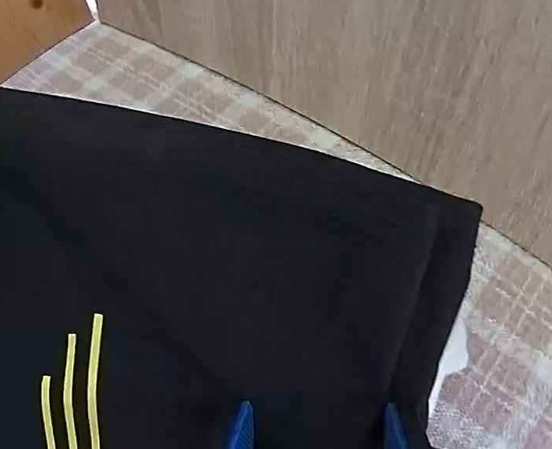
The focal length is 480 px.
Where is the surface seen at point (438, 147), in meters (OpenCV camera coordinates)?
(0.063, -0.031, 0.179)

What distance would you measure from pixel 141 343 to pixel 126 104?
0.594 feet

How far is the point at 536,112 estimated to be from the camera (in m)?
0.140

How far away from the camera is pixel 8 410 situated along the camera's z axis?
5.70 inches

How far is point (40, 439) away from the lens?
140 mm

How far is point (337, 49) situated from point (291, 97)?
0.041 meters

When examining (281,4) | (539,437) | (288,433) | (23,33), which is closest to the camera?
(288,433)

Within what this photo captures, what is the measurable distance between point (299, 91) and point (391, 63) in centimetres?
5.4

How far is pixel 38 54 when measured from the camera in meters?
0.294

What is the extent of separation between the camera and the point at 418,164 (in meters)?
0.192

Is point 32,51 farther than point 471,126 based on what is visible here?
Yes

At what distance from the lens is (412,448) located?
3.62 inches

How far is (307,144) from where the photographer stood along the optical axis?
0.233m

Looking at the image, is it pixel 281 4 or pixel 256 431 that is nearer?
pixel 256 431

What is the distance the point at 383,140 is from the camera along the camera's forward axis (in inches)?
7.77

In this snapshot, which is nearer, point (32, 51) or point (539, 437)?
point (539, 437)

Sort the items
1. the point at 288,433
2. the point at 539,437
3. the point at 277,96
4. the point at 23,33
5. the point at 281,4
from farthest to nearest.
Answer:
the point at 23,33 > the point at 277,96 > the point at 281,4 > the point at 539,437 > the point at 288,433

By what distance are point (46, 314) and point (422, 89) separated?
16.0cm

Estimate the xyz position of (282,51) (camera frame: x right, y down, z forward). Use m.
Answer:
(0.002, -0.078, 0.206)

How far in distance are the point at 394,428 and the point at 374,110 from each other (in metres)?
0.131

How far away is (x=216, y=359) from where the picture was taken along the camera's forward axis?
0.456ft

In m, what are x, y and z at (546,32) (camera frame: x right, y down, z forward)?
(0.079, -0.061, 0.121)

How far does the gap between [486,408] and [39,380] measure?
164mm
